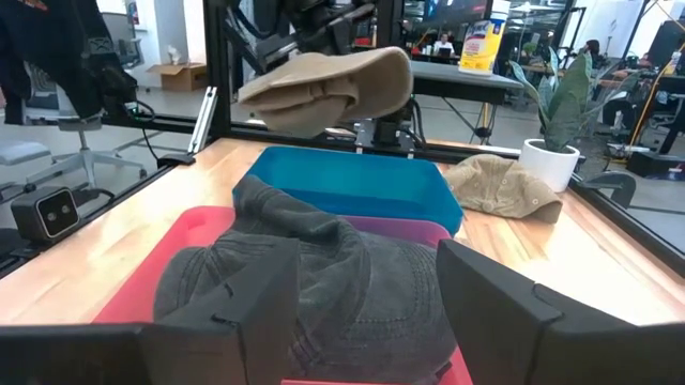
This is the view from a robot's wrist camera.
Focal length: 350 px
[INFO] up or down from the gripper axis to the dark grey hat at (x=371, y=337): Down.
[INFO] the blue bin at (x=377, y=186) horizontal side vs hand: Right.
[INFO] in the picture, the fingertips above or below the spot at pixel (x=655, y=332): Above.
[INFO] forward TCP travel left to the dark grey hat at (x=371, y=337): 8 cm.
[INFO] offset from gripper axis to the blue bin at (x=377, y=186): 5 cm right and 12 cm down.
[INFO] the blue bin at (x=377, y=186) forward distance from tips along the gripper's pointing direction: 41 cm.
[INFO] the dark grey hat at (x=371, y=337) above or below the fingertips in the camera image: Below.
